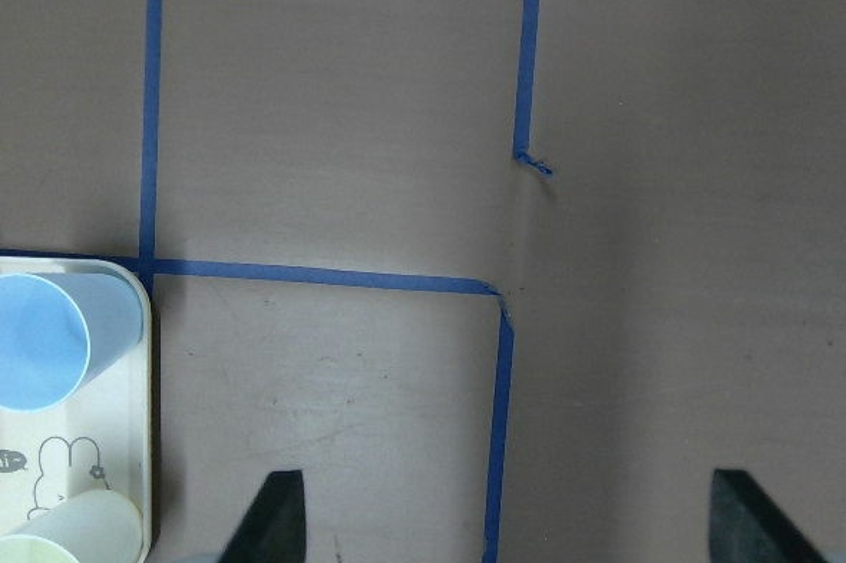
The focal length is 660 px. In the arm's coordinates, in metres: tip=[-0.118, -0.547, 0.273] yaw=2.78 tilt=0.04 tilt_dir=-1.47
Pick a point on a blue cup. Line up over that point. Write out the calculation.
Blue cup: pixel (45, 341)
Spot straight below the gripper: (489, 302)
Error right in the image ≈ -0.282 m
Error up in the image ≈ -0.021 m
Image right, in the arm's axes = (cos(yaw), sin(yaw)) = (cos(2.78), sin(2.78)) = (-0.935, 0.354)
Image up, in the arm's axes = (-sin(yaw), cos(yaw)) = (-0.354, -0.935)
Move = error right × image right + error up × image up = -0.282 × (-0.935, 0.354) + (-0.021) × (-0.354, -0.935) = (0.271, -0.080) m
Target = tip + move = (-0.118, -0.547) + (0.271, -0.080) = (0.153, -0.627) m
Length of the move = √(0.271² + (-0.080)²) = 0.283 m
Already lined up (within 0.02 m)? 0.283 ≥ 0.02, so no
